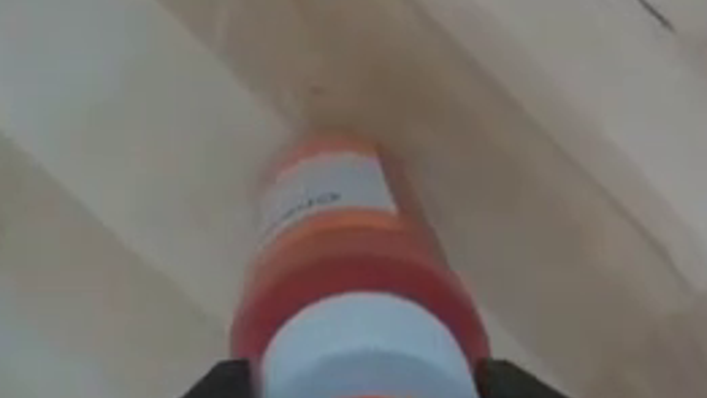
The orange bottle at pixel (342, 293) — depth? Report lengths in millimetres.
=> It's roughly 105mm from the lens.
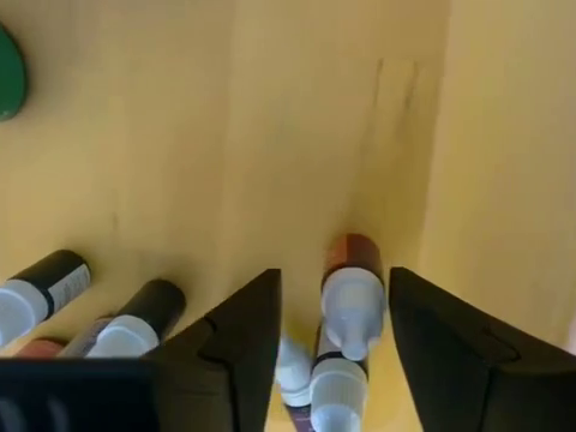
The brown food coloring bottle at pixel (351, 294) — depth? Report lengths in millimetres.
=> It's roughly 96mm from the lens.
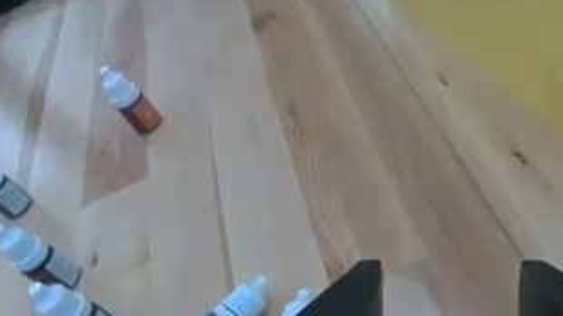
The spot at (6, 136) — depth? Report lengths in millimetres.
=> It's roughly 504mm from the lens.
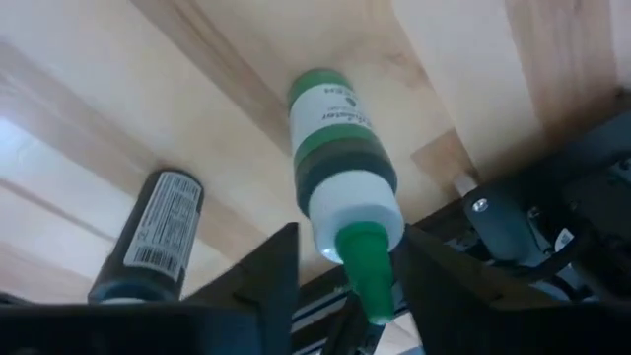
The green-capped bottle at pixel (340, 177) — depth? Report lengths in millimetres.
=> It's roughly 94mm from the lens.
